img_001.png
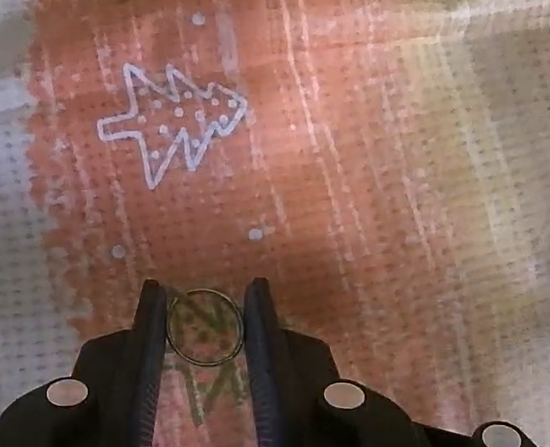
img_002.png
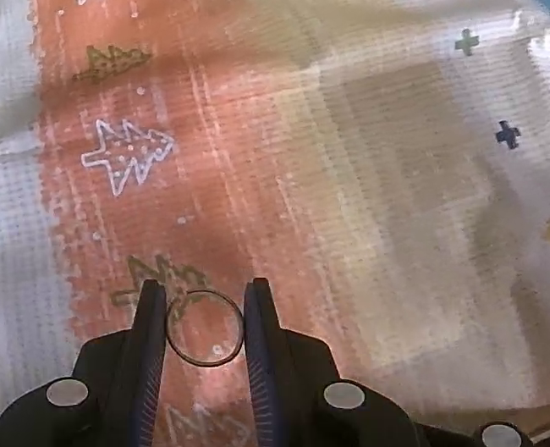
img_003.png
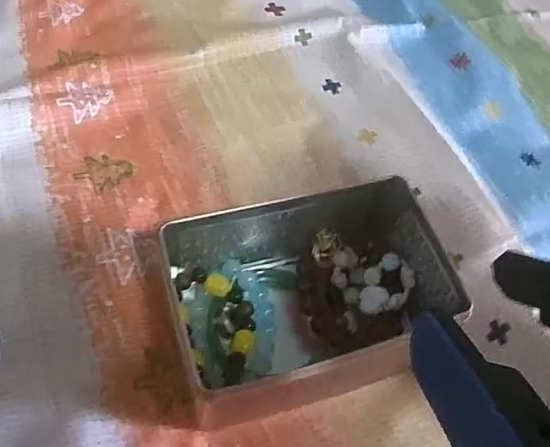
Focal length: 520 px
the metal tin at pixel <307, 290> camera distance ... 11.8 inches
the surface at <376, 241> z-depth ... 12.3 inches
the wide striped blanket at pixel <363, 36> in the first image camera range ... 5.9 inches
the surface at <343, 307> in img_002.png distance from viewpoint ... 8.7 inches
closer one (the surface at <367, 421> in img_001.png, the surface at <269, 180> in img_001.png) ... The surface at <367, 421> in img_001.png
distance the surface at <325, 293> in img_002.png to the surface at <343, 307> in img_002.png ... 0.4 inches
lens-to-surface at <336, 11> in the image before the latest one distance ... 10.5 inches
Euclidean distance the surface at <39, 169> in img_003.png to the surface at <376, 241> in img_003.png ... 8.9 inches
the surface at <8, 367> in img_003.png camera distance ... 9.6 inches
